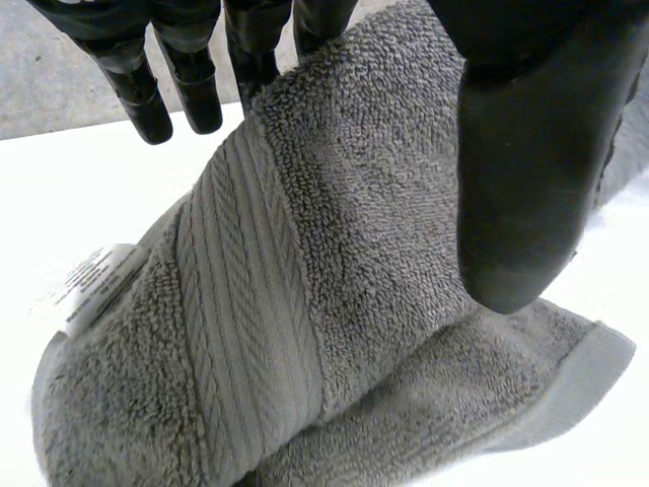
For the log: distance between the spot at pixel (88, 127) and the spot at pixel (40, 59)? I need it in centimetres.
10.3 centimetres
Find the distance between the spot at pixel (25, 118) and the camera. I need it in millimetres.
577 millimetres
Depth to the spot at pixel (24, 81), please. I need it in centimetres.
55.8 centimetres
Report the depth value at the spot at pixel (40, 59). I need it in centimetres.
55.6 centimetres
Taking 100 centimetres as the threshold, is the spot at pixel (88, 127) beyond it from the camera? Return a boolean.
false
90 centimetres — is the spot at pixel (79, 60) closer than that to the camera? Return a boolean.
true
